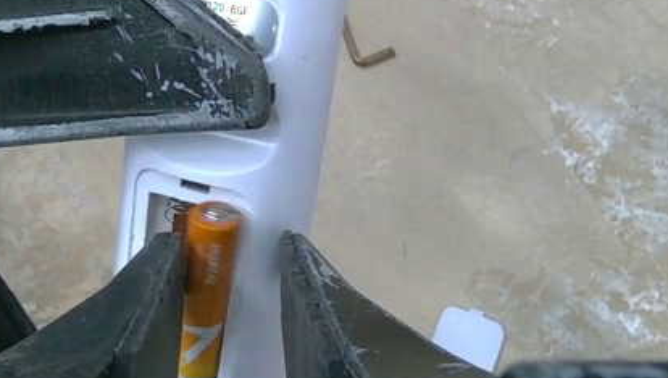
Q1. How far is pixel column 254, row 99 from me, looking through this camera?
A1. Pixel column 254, row 99 lies at roughly 12.8 centimetres from the camera.

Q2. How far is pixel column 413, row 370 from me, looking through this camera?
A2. Pixel column 413, row 370 lies at roughly 8.0 centimetres from the camera.

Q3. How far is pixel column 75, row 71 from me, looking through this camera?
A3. Pixel column 75, row 71 lies at roughly 13.6 centimetres from the camera.

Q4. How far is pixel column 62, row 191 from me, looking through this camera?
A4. Pixel column 62, row 191 lies at roughly 41.8 centimetres from the camera.

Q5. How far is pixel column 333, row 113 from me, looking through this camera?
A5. Pixel column 333, row 113 lies at roughly 36.7 centimetres from the camera.

